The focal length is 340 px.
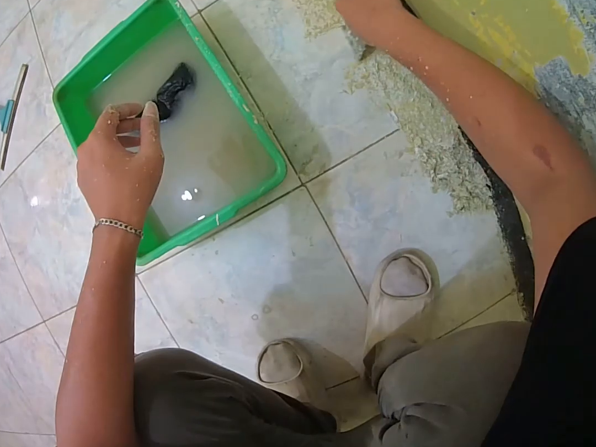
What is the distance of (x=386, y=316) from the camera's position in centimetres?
54.4

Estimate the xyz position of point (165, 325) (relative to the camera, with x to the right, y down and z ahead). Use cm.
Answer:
(-27.4, 22.5, 66.6)

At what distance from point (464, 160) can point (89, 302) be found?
0.574 meters

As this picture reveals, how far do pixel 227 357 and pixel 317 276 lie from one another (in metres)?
0.262

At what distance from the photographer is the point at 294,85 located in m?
0.562

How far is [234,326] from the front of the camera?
0.650 metres

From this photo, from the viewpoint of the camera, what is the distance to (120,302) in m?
0.270

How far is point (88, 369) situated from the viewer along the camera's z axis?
23.9cm

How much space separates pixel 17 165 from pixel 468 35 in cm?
97.9

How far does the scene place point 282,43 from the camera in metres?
0.550

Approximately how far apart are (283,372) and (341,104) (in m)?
0.505

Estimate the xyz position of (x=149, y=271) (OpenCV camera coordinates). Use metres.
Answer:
(-0.304, 0.105, 0.653)

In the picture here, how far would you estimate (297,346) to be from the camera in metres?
0.628

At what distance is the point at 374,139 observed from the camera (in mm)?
567

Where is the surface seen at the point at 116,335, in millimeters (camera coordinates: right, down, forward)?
(-157, 105, 260)

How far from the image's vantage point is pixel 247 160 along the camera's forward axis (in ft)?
2.481
